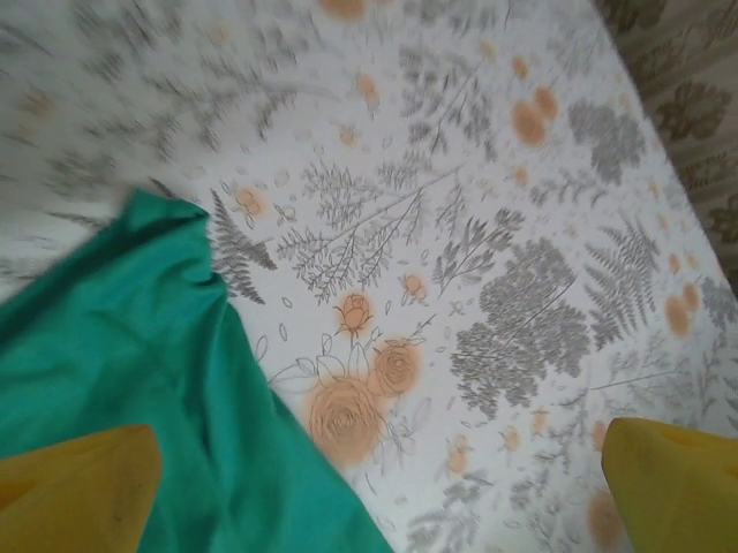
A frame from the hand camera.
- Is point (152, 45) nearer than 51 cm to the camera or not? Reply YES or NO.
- YES
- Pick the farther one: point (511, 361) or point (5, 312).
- point (511, 361)
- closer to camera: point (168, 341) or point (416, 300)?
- point (168, 341)
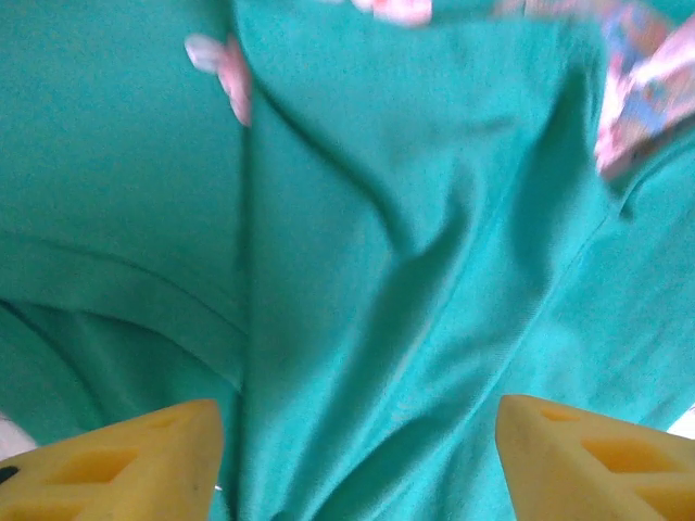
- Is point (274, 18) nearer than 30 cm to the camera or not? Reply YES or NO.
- YES
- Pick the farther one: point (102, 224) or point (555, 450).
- point (102, 224)
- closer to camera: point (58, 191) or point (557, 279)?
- point (58, 191)
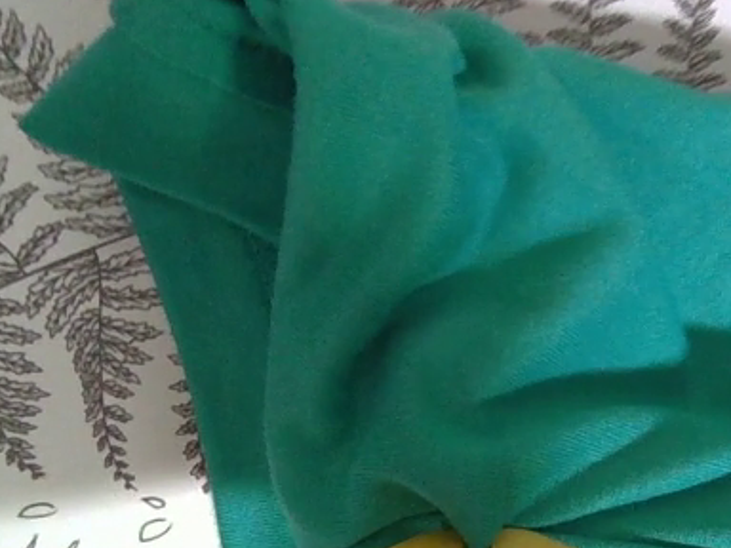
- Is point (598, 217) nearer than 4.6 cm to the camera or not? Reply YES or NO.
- NO
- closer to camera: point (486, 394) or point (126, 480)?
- point (486, 394)
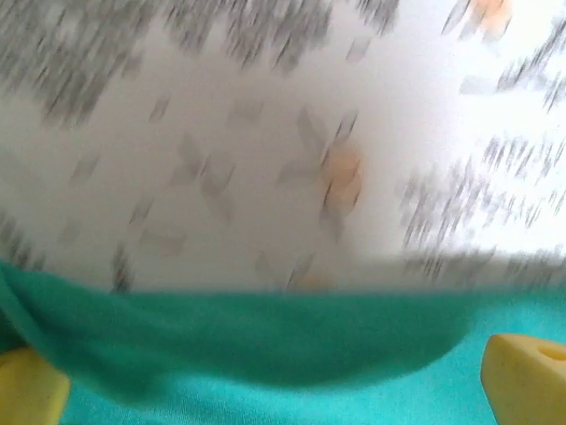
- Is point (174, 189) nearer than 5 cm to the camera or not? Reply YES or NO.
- NO
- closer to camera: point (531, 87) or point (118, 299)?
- point (118, 299)
